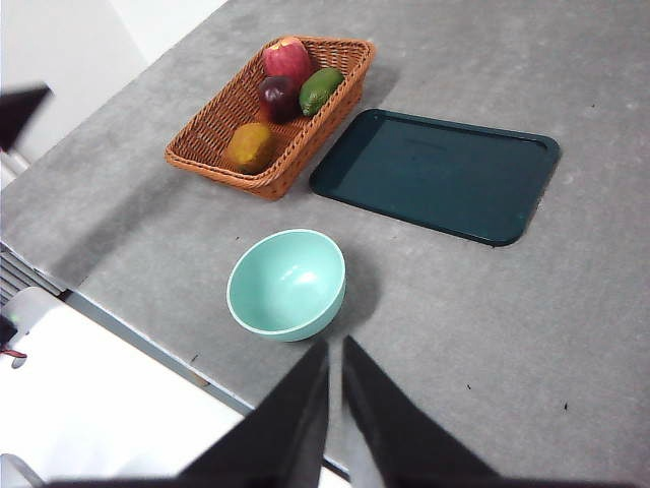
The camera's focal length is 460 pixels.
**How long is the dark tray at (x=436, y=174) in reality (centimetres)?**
27.1

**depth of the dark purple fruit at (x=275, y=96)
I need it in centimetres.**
63.1

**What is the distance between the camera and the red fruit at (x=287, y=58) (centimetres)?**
66.1

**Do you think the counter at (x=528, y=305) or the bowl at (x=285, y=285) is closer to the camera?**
counter

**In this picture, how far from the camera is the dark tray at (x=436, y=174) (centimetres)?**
54.5

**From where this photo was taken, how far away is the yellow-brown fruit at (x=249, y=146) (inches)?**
23.1

